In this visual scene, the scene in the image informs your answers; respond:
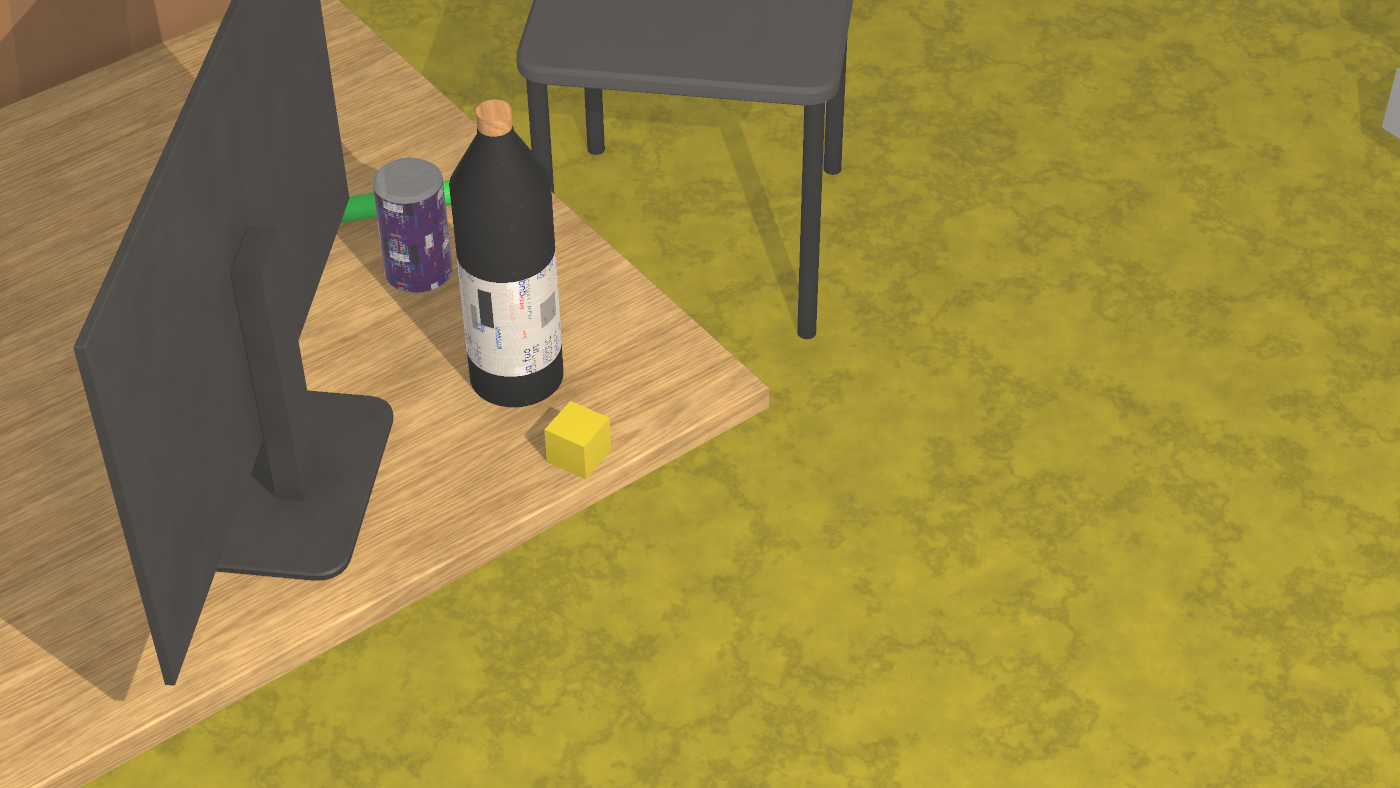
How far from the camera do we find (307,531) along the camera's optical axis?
2.036 meters

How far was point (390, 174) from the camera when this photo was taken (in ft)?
7.233

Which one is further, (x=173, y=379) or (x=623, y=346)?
(x=623, y=346)

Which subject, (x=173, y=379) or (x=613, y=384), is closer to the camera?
(x=173, y=379)

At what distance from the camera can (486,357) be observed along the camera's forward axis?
6.952 ft

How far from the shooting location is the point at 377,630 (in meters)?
3.045

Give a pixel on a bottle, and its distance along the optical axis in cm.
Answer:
(507, 264), 203.2 cm

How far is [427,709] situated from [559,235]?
863 mm

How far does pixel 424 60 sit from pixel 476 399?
1854 millimetres

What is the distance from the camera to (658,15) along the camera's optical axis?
322.1 centimetres

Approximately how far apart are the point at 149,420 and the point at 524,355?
1.553 ft

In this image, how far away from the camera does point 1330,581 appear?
10.147 ft

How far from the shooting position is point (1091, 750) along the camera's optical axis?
9.519 ft

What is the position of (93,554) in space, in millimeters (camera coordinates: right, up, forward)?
(-528, -140, 2033)

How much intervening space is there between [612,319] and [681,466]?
102.5cm

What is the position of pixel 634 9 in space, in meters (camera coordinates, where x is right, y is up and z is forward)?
(-0.091, 0.532, 3.231)

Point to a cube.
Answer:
[578,440]

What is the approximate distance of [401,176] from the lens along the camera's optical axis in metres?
2.202

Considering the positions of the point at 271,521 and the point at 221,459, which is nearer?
the point at 221,459
